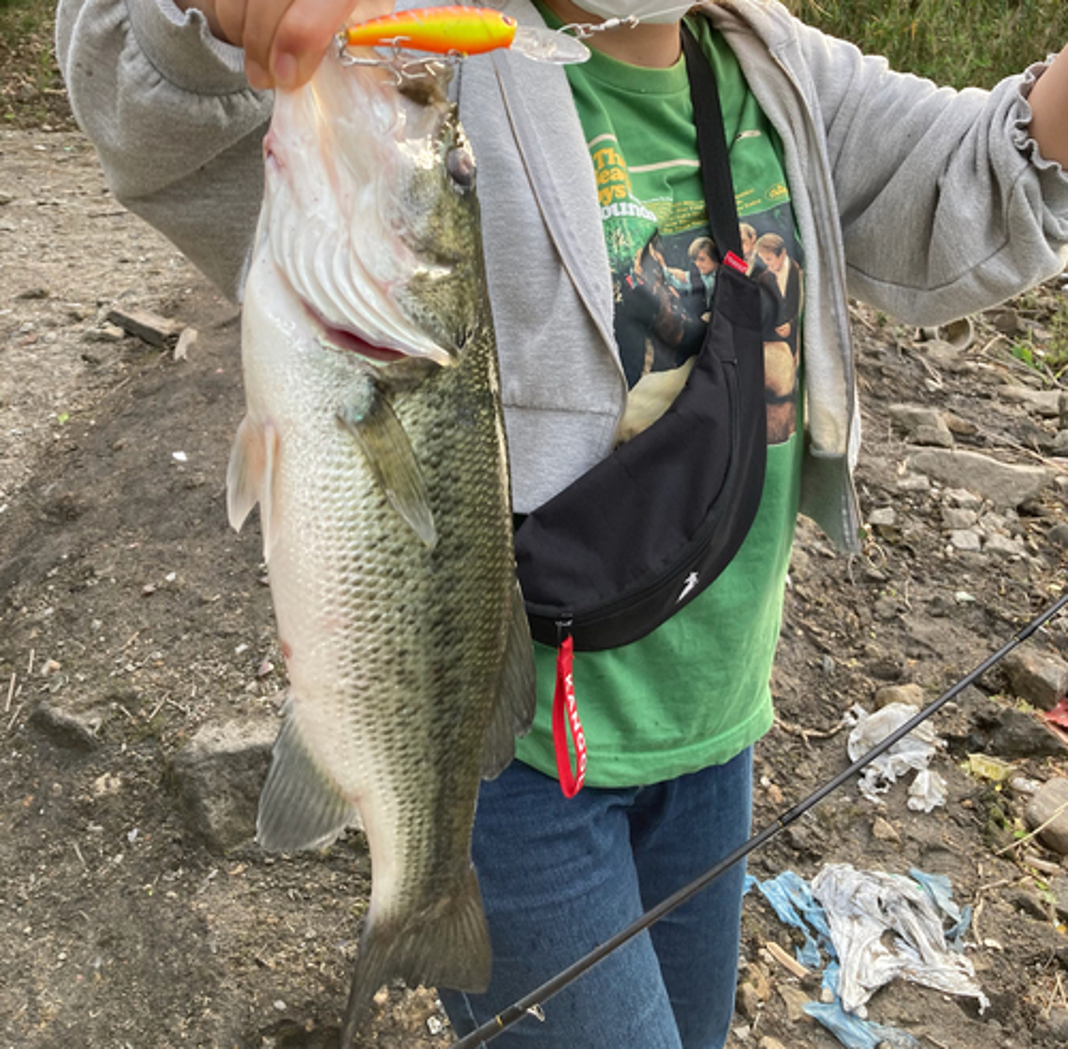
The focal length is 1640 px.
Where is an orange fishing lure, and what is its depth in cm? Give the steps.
Position in the image: (438, 30)
Edge pixels: (344, 33), (515, 28)
Size in the image = √((515 − 344)² + (33 − 28)²) = 171 px
True size ≈ 8.4 cm
Distance = focal length × true size ÷ size in the image = 1640 × 8.4 ÷ 171 = 80.6 cm
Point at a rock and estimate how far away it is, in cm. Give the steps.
Position in the image: (983, 475)
Edge pixels: (913, 460), (1047, 486)
Size in the image = √((1047 − 913)² + (486 − 460)²) = 136 px
True size ≈ 21.2 cm
Distance = focal length × true size ÷ size in the image = 1640 × 21.2 ÷ 136 = 255.6 cm
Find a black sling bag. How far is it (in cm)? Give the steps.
Position in the image: (669, 464)
Edge pixels: (601, 648), (703, 54)
Size in the image = √((703 − 601)² + (648 − 54)²) = 603 px
True size ≈ 37.3 cm
Distance = focal length × true size ÷ size in the image = 1640 × 37.3 ÷ 603 = 101.4 cm
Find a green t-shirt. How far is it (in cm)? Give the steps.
Position in the image: (658, 330)
Edge pixels: (684, 772), (690, 22)
Size in the image = √((690 − 684)² + (772 − 22)²) = 750 px
True size ≈ 48.7 cm
Distance = focal length × true size ÷ size in the image = 1640 × 48.7 ÷ 750 = 106.5 cm
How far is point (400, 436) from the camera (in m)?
0.869
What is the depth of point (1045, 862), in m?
1.848
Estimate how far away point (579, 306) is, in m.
0.980
